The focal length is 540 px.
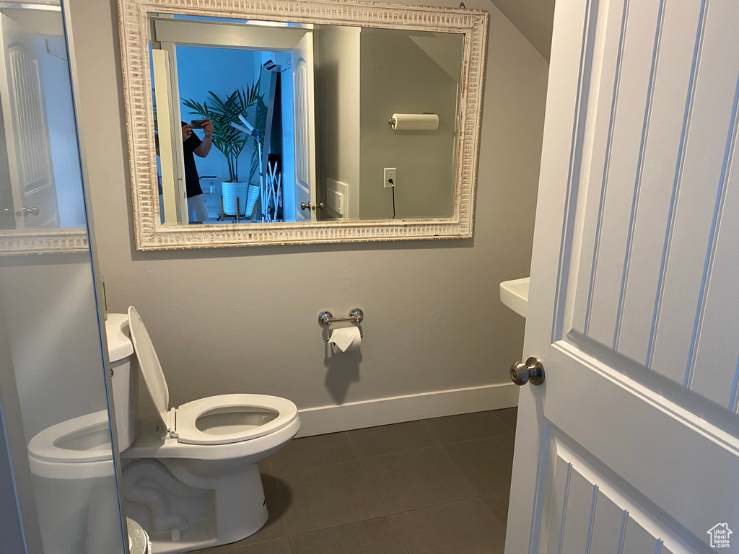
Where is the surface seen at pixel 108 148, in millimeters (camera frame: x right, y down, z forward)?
(-984, -486, 2025)

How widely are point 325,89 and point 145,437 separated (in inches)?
58.7

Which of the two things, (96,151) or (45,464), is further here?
(96,151)

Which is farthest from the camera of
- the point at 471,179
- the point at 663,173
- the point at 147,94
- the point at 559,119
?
the point at 471,179

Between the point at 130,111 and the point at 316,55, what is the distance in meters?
0.75

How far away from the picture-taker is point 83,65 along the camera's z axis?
6.36 feet

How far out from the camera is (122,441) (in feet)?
5.71

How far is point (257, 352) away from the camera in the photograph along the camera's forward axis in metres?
2.41

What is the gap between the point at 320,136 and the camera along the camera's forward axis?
7.40 ft

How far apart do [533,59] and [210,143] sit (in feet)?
4.87

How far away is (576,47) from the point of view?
0.96 m

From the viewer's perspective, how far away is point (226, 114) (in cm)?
212

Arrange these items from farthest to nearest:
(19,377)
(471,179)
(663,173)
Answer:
1. (471,179)
2. (663,173)
3. (19,377)

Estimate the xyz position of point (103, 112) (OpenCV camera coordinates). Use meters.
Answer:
(-0.99, -0.61, 1.99)

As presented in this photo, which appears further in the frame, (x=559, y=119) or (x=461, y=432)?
(x=461, y=432)

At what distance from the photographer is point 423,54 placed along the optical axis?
7.50 ft

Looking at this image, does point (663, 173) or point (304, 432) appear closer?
point (663, 173)

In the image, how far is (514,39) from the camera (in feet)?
7.84

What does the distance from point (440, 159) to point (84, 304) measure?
1941 mm

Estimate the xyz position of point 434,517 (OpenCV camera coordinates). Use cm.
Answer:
(25, 92, 205)

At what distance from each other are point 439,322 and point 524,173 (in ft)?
2.71

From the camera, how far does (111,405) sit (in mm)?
857

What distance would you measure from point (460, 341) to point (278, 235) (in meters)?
1.08
